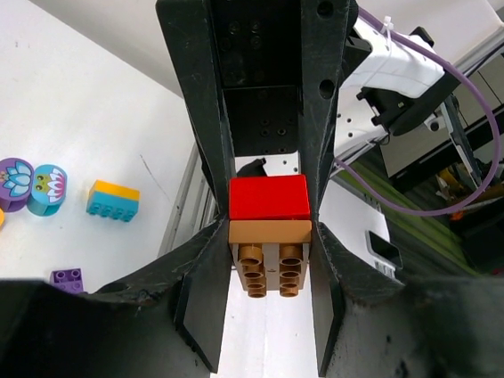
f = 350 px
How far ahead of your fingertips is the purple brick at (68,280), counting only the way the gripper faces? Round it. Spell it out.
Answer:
Ten centimetres.
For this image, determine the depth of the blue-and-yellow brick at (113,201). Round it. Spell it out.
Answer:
Fifty centimetres.
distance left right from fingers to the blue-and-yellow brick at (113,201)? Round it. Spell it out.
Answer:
Left by twenty-four centimetres.
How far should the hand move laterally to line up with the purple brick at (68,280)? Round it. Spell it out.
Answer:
Left by twenty-six centimetres.
